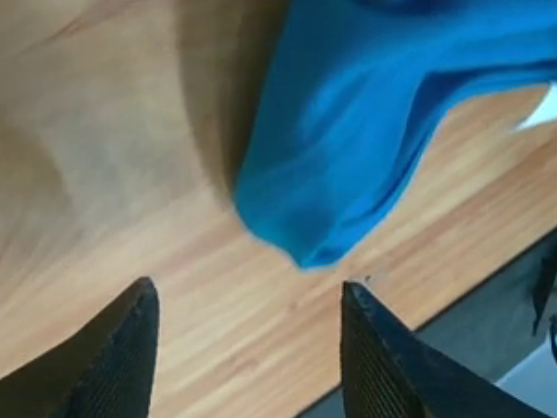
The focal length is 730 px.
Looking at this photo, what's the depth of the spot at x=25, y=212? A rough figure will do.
Approximately 14 cm

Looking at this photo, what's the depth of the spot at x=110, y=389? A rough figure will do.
Approximately 10 cm

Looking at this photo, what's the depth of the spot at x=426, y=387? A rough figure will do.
Approximately 9 cm

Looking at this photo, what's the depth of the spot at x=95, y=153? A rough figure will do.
Approximately 14 cm

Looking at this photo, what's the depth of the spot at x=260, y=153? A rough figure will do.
Approximately 15 cm

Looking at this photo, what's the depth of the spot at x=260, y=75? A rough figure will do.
Approximately 16 cm

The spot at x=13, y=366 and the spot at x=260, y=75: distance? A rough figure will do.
Approximately 9 cm

